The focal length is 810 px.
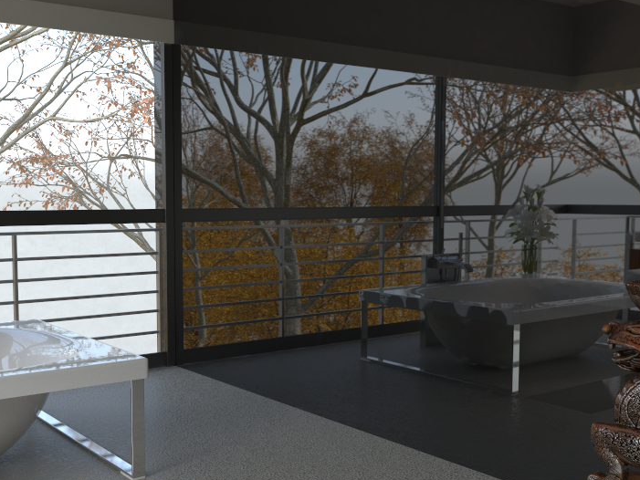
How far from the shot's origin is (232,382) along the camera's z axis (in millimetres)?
4955

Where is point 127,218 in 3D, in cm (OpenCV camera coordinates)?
(-127, -14, 526)

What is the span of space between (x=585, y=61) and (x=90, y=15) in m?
3.19

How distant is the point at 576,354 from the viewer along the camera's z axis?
308cm

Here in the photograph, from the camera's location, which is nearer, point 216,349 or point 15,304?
point 216,349

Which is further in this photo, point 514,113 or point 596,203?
point 514,113

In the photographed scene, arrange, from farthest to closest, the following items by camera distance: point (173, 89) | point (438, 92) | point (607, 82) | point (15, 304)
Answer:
point (15, 304) → point (173, 89) → point (438, 92) → point (607, 82)

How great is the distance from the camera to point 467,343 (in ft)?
11.5

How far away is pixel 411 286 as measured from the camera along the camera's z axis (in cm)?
374

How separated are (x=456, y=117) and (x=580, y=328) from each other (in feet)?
3.40

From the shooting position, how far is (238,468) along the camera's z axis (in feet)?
11.3

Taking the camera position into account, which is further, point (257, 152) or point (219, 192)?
point (219, 192)

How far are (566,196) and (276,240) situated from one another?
1867 millimetres

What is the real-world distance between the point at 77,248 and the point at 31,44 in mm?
1779

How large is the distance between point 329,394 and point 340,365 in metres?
0.20

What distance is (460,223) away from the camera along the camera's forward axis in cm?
350

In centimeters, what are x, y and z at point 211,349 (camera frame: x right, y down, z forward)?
(-70, 71, 514)

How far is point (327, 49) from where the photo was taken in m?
4.15

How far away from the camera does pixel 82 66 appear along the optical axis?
7.10 meters

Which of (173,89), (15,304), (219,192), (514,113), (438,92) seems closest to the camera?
(514,113)

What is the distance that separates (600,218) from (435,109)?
0.93 meters

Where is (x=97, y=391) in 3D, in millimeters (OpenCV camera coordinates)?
(-1338, 908, 4768)

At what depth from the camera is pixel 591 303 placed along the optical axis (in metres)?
3.03
